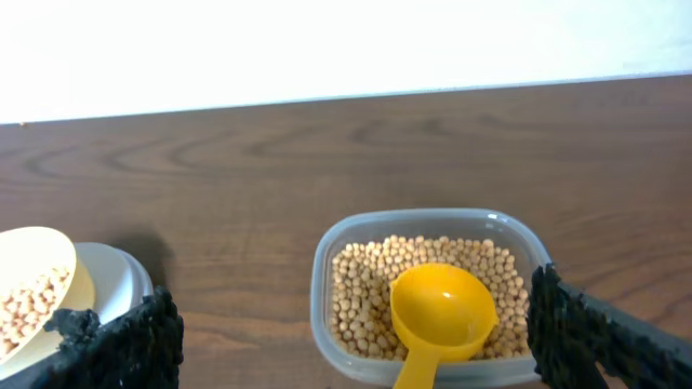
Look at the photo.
Question: How far ahead along the tool axis is the bowl @ column 469, row 223 from the TCP, in millimetres?
Answer: Approximately 165 mm.

Question: How far ahead along the tool axis is the yellow scoop @ column 446, row 320 from the TCP, in millimetres?
Answer: Approximately 108 mm.

Question: Gripper needs to go left or right to reach the yellow scoop @ column 446, row 320?
Answer: Right.

